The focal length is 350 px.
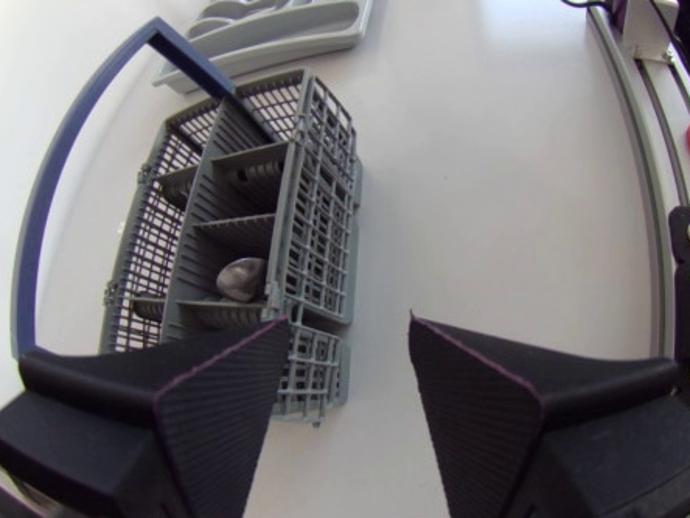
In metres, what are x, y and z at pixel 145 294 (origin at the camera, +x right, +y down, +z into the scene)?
(-0.154, 0.030, 0.241)

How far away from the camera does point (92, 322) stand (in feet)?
1.340

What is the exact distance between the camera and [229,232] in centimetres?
21.0

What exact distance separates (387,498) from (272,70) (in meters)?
0.495

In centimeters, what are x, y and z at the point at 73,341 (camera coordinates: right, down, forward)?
(-41.9, 13.7, 41.9)

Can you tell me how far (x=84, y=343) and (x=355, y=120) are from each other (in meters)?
0.479

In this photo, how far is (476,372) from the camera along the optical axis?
6.3 cm

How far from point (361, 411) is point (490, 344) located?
19.9 centimetres

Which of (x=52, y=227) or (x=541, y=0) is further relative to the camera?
(x=52, y=227)

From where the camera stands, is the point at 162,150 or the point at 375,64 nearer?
the point at 162,150

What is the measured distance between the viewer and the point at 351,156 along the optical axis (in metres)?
0.280

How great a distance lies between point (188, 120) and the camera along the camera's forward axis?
0.863 feet

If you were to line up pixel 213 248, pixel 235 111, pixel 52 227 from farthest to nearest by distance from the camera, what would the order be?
pixel 52 227
pixel 235 111
pixel 213 248

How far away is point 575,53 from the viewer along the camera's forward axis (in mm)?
264

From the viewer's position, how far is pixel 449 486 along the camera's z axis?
0.075m

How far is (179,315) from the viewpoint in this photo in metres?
0.193

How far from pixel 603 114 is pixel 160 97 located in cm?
68.2
